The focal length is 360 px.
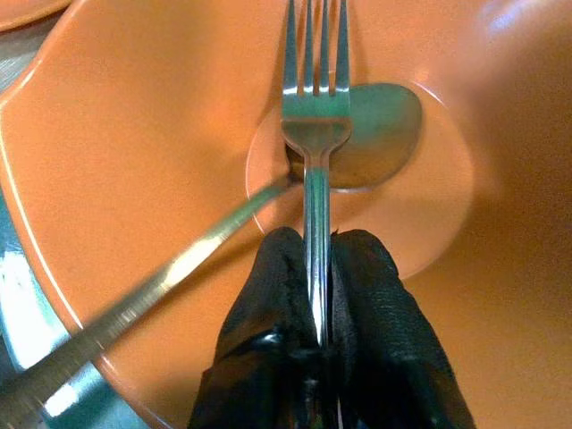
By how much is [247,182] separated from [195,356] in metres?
0.070

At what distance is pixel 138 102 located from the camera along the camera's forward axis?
0.120m

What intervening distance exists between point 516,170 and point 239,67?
0.105 m

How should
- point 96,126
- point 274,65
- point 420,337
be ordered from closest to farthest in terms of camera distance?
point 420,337, point 96,126, point 274,65

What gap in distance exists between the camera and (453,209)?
13.3 cm

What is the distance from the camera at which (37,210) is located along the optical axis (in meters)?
0.100

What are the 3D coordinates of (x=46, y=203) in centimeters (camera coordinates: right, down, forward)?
(-6.7, -0.2, 10.2)

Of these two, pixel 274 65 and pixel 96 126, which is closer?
pixel 96 126

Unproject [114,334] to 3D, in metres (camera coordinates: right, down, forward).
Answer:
(-0.044, 0.032, 0.093)

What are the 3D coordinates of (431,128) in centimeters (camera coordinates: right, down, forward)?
(5.6, -3.2, 14.0)

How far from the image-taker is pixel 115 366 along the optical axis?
0.090 m

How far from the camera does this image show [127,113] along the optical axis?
4.67 inches

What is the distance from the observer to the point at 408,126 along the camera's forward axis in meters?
0.138

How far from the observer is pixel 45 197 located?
10.2cm

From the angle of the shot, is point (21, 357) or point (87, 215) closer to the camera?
point (87, 215)

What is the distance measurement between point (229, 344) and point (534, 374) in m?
0.077

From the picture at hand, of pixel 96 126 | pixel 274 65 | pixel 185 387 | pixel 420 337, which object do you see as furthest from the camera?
pixel 274 65

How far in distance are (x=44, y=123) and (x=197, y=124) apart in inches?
1.89

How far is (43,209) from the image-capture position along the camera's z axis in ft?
0.331

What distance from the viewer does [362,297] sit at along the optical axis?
6.7cm

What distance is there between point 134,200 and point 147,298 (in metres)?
0.033

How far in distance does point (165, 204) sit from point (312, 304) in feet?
0.222

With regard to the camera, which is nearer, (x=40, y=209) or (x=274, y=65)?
(x=40, y=209)
